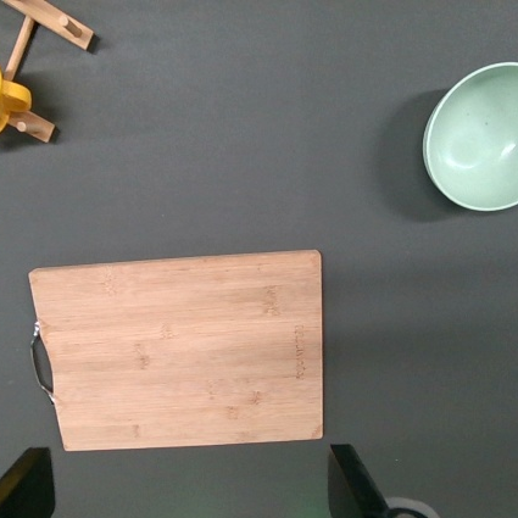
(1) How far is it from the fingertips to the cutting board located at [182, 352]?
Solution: around 0.396 meters
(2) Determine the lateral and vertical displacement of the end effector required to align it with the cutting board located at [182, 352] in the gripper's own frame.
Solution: 0.037 meters to the left, then 0.037 meters down
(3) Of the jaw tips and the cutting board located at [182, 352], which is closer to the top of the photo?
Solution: the cutting board located at [182, 352]
